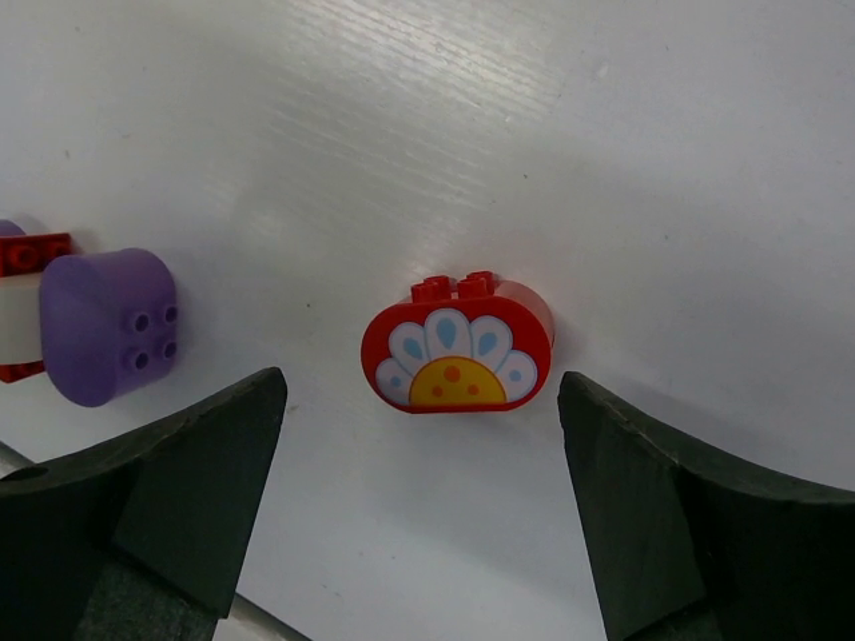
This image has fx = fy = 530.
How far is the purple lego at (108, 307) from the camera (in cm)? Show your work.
Physical size ~ 5.7 cm
Edge pixels: (104, 254), (115, 397)
Size in the image = sqrt((115 - 104)**2 + (397 - 254)**2) = 143 px
Depth = focal length * physical size / size in the image = 530 * 5.7 / 143 = 21.1 cm
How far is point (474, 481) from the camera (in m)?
0.214
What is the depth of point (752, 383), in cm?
18.0
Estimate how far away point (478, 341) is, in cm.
16.8
